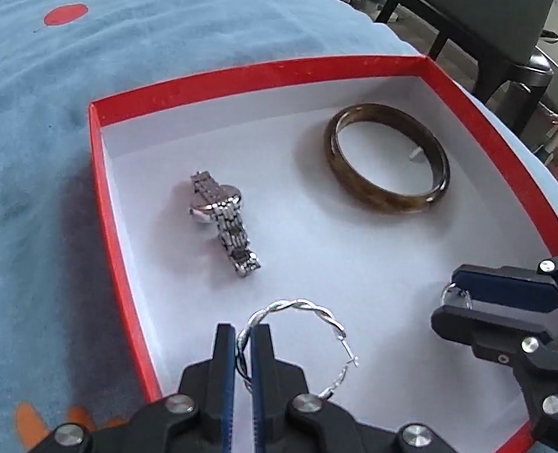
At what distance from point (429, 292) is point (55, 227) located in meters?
0.173

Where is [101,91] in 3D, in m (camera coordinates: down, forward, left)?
(-0.083, 0.186, 0.105)

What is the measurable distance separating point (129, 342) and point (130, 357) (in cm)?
3.1

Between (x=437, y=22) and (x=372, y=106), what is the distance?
0.778m

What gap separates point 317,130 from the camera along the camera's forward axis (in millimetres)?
196

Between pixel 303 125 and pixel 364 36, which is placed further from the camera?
pixel 364 36

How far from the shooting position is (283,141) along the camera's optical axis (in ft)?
0.614

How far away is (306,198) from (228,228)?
0.044 metres

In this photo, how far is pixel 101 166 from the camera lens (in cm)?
12.3

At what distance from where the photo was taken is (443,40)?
1.136 meters

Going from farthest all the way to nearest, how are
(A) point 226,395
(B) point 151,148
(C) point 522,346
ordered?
(B) point 151,148
(C) point 522,346
(A) point 226,395

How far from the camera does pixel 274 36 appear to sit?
0.247m

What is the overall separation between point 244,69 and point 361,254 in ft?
0.342

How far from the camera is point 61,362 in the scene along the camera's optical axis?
0.341 feet

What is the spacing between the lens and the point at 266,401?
78mm

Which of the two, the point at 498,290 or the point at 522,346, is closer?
the point at 522,346

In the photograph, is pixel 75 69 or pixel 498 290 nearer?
pixel 498 290

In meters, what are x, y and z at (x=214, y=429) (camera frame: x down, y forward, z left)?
(0.046, 0.070, 0.014)

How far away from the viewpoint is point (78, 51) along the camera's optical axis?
20.6 cm

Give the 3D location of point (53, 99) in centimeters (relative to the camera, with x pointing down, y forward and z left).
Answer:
(-8.0, 17.7, 13.5)

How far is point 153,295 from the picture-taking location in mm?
134

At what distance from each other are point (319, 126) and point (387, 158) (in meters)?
0.043

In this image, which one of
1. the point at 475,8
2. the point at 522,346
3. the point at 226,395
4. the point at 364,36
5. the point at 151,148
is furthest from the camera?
the point at 475,8
